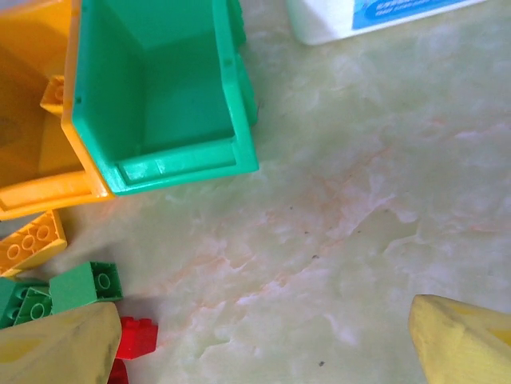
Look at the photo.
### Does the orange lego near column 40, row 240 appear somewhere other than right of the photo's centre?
Yes.

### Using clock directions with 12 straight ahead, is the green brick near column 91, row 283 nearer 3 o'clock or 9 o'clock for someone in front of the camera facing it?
3 o'clock.

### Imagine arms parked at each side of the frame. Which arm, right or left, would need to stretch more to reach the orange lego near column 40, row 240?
Right.

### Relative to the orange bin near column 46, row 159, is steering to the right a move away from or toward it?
Away from.

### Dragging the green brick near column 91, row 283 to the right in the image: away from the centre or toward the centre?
Toward the centre.

